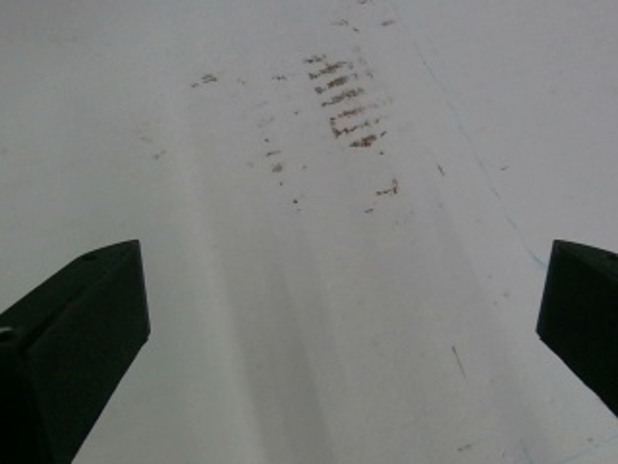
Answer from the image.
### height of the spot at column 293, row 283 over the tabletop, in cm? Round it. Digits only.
0

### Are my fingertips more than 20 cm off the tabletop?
no

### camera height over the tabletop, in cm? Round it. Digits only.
22

